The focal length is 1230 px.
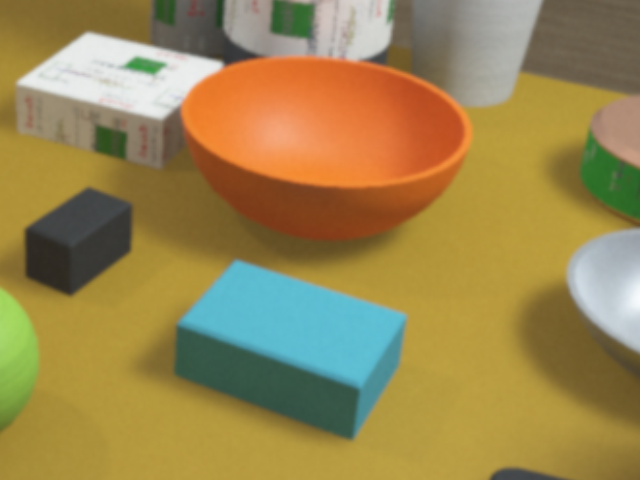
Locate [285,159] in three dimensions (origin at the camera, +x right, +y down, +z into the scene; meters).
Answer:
(-0.017, -0.039, 0.601)

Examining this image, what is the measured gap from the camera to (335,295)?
1.544 feet

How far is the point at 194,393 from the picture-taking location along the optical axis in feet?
1.488

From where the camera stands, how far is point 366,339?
0.449m

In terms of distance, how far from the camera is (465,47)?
0.662 m

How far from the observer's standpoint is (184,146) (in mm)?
614

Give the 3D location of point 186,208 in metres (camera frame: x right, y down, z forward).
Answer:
(-0.061, -0.015, 0.565)

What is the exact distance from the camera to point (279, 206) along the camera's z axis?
1.673ft

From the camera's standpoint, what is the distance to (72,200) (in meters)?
0.510

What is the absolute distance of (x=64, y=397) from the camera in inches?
17.45

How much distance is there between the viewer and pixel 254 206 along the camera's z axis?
0.517 metres
